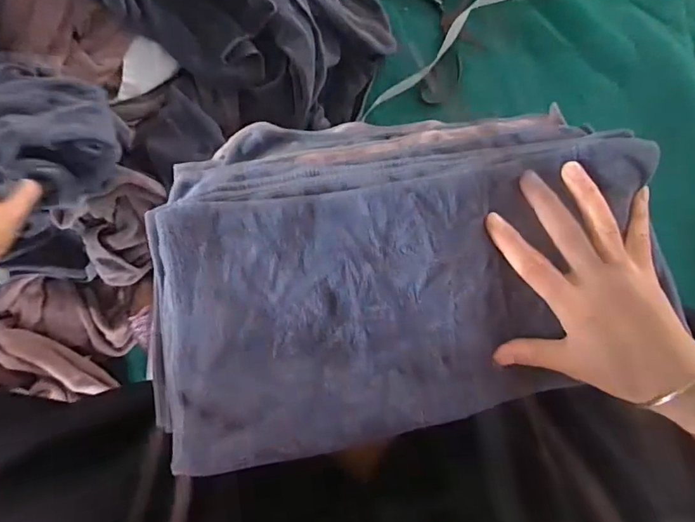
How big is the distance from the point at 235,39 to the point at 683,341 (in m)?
0.530

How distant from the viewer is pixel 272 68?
609 mm

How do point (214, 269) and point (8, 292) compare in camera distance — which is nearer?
point (214, 269)

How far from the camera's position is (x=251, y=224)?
32.0 cm

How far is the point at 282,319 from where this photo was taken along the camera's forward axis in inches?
12.85

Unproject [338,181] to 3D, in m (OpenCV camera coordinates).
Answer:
(-0.005, -0.053, 0.336)

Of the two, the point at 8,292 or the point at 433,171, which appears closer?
the point at 433,171

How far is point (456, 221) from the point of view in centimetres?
32.1

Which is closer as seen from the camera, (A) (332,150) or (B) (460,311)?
(B) (460,311)

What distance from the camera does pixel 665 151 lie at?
76.8cm

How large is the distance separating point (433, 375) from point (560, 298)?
9.8 cm

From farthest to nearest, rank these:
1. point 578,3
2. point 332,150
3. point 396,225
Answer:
point 578,3 > point 332,150 > point 396,225

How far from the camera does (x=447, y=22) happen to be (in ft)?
2.320

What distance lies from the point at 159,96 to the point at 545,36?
540 millimetres

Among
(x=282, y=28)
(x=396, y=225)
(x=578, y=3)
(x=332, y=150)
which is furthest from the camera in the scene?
(x=578, y=3)

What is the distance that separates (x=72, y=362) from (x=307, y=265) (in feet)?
1.545

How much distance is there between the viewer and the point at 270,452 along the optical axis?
12.36 inches

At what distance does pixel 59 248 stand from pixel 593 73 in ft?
2.696

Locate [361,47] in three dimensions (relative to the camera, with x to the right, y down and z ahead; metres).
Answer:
(0.020, -0.285, 0.671)

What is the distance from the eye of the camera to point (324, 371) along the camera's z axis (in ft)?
1.075

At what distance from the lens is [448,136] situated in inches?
14.74

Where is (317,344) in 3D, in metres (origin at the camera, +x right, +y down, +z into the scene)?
(-0.019, 0.054, 0.330)

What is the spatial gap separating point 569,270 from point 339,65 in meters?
0.468
